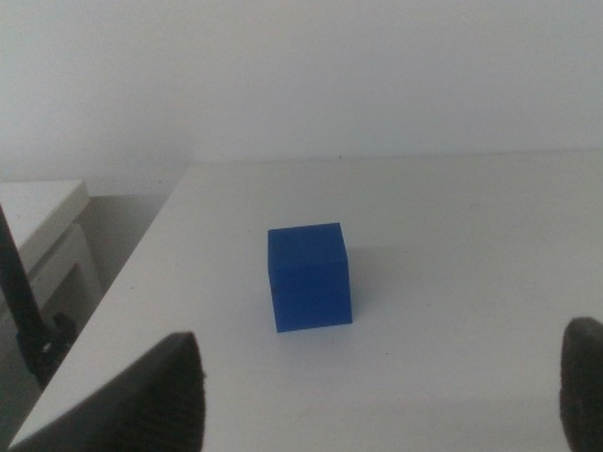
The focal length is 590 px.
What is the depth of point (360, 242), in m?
0.485
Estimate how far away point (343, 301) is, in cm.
37.7
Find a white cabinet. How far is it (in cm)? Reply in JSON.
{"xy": [41, 220], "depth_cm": 55.0}
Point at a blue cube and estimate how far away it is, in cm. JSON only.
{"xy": [309, 276], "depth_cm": 36.2}
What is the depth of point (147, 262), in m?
0.474
